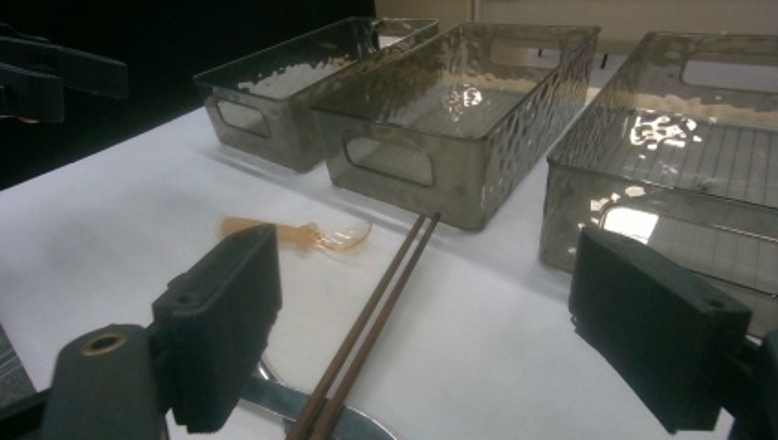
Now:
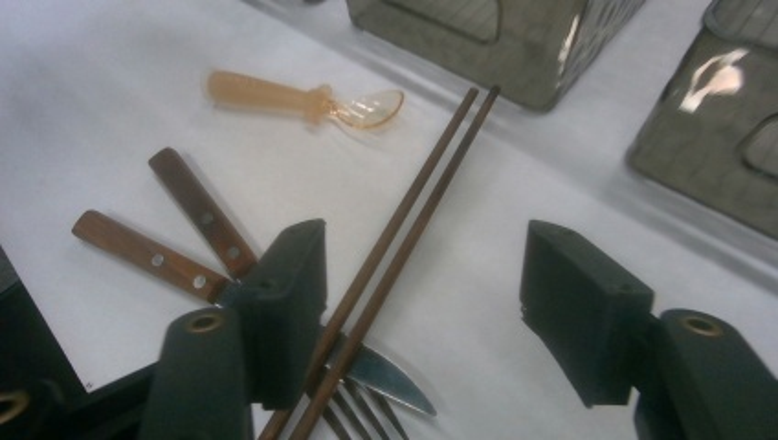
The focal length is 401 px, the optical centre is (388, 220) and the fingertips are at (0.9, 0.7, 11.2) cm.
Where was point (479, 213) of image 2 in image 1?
[434, 303]
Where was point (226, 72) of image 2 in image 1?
[235, 218]
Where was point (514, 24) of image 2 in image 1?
[444, 174]
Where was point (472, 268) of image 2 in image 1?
[431, 344]
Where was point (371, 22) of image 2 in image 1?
[347, 182]
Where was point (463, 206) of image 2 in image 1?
[421, 299]
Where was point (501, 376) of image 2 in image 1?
[461, 424]
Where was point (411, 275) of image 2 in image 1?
[383, 353]
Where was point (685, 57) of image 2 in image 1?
[548, 182]
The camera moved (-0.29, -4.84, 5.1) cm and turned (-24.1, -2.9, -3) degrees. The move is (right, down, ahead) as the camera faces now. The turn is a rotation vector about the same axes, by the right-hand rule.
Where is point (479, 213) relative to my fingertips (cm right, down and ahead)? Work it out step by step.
In image 1: (434, 303)
Lens distortion: small
With the camera's turn undone = (434, 303) rotated by (24.1, 2.9, 3) degrees = (455, 135)
Disparity in y = 135 - 213 = -78 px
Pixels from centre = 135 - 220 = -85 px
Depth = (focal length × move down - pixels from centre × move ahead) / disparity = (401 × (-4.84) - (-85) × 5.1) / (-78) = (-1940.84 - (-433.5)) / (-78) = -1507.34 / (-78) = 19.3 cm
Right of the camera = (x - centre x) × depth / focal length = (479 - 388) × 19.3 / 401 = 4.4 cm
Down from the camera = (y - centre y) × depth / focal length = (213 - 220) × 19.3 / 401 = -0.3 cm
Offset = (right, down, depth) - fingertips = (4.4, -0.3, 19.3) - (0.9, 0.7, 11.2) = (3.5, -1.0, 8.1) cm
If I closed now, would that point be between the fingertips? no
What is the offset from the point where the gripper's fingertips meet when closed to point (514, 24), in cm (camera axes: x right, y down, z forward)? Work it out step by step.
In image 1: (444, 174)
Lens distortion: small
With the camera's turn undone = (444, 174) rotated by (24.1, 2.9, 3) degrees = (483, -15)
Disparity in y = -15 - 24 = -39 px
Pixels from centre = -15 - 220 = -235 px
Depth = (focal length × move down - pixels from centre × move ahead) / disparity = (401 × (-4.84) - (-235) × 5.1) / (-39) = (-1940.84 - (-1198.5)) / (-39) = -742.34 / (-39) = 19.0 cm
Right of the camera = (x - centre x) × depth / focal length = (514 - 388) × 19.0 / 401 = 6.0 cm
Down from the camera = (y - centre y) × depth / focal length = (24 - 220) × 19.0 / 401 = -9.3 cm
Offset = (right, down, depth) - fingertips = (6.0, -9.3, 19.0) - (0.9, 0.7, 11.2) = (5.1, -10.0, 7.8) cm
If I closed now, would that point be between the fingertips? no
